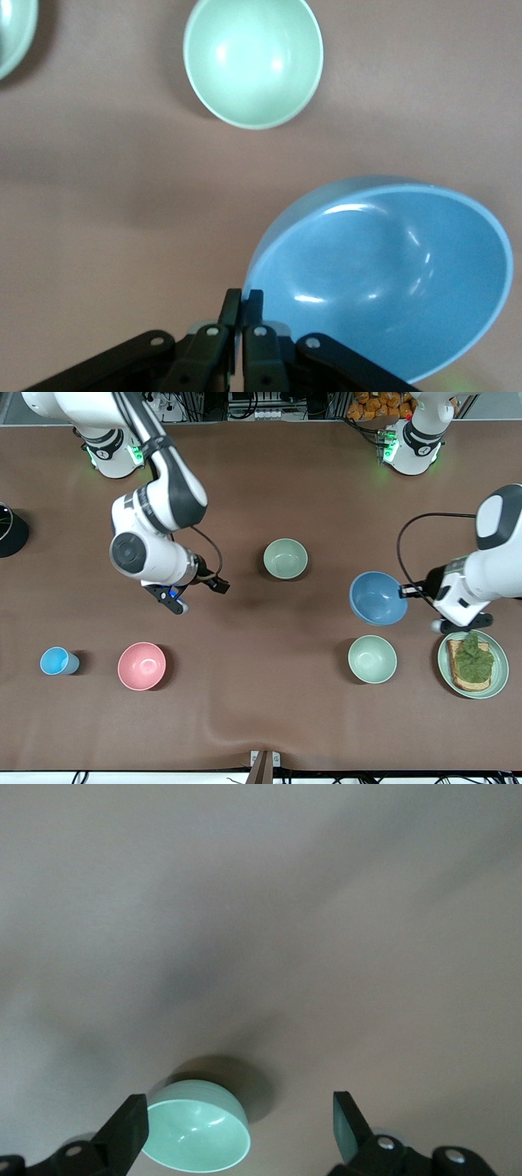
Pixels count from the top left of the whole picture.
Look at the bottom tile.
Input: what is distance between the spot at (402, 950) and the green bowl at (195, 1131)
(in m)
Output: 0.321 m.
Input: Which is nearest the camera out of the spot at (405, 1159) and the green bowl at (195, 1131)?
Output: The spot at (405, 1159).
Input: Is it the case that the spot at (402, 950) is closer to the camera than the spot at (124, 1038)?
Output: Yes.
